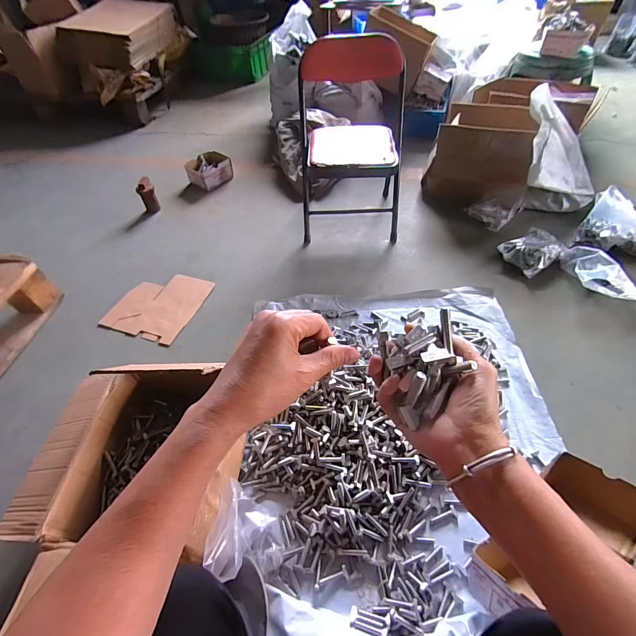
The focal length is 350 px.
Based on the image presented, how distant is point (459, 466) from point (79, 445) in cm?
68.0

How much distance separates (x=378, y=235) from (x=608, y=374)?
0.775m

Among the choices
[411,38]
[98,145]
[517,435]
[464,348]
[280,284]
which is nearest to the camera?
[464,348]

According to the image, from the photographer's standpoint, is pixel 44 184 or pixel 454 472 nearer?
pixel 454 472

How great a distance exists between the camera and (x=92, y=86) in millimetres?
2003

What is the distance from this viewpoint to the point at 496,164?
4.050 feet

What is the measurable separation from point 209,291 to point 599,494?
1.069 meters

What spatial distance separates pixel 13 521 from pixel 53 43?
2523 mm

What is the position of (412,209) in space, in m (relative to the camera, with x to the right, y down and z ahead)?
(0.366, -0.420, 1.363)

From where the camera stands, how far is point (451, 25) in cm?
170.8

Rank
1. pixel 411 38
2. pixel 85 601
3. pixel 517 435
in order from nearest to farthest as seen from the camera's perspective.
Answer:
pixel 85 601 < pixel 517 435 < pixel 411 38

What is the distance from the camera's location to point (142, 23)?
1.947 m

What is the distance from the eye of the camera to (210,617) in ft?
0.817

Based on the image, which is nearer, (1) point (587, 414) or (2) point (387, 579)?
(2) point (387, 579)

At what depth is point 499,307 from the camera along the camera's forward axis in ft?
3.264

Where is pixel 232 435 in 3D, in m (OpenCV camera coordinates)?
(-0.058, 0.080, 0.238)

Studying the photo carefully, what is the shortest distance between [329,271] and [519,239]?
61.6cm

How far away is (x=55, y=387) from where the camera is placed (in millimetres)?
929

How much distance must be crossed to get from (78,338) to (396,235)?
3.456 ft

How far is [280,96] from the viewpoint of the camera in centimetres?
169.7

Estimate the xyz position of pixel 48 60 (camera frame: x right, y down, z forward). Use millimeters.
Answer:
(-1512, -1447, 1978)

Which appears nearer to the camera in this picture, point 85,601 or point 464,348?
point 85,601

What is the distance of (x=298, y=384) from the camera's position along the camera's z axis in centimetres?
26.2
